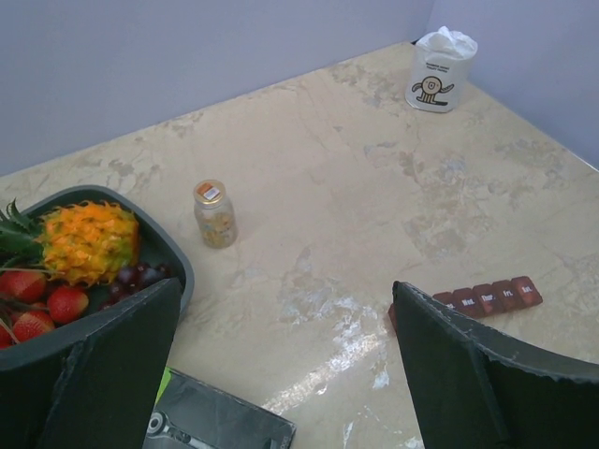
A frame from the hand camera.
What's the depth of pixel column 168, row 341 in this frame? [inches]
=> 5 in.
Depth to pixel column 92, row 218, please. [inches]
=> 16 in.
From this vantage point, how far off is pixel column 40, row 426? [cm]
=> 7 cm.
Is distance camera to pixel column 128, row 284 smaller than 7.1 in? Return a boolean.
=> False
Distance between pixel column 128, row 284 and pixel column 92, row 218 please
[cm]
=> 9 cm.
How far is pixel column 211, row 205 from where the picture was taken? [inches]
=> 18 in.
